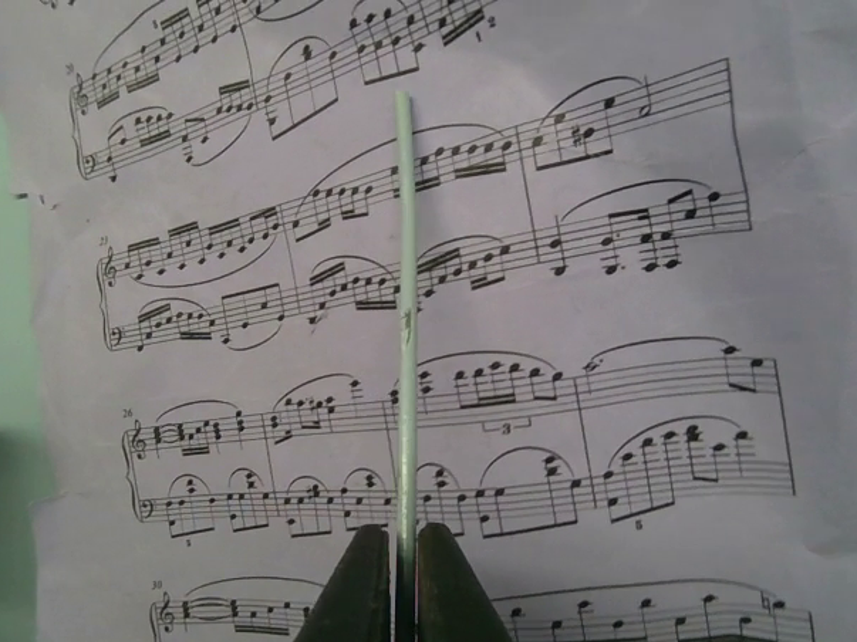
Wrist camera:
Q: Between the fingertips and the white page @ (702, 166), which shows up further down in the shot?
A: The fingertips.
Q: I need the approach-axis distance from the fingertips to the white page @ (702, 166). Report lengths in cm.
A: 4.5 centimetres.
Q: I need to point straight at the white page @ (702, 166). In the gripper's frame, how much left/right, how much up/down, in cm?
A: Right 5.3 centimetres / up 5.3 centimetres.
